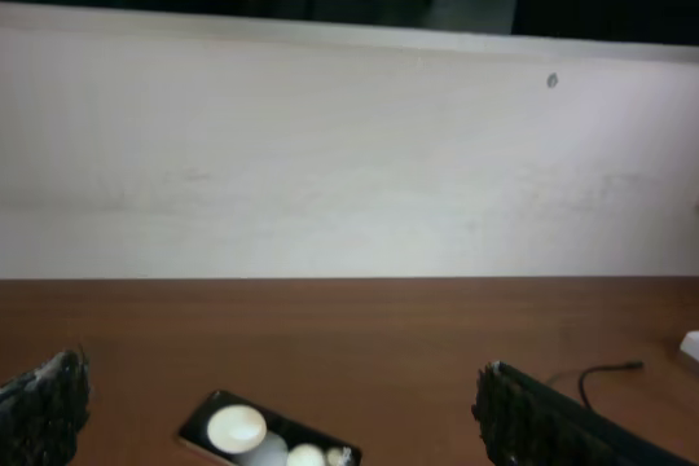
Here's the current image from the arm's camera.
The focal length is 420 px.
Tell the distance of the fingers tips to the phone. Answer in inches. 13.7
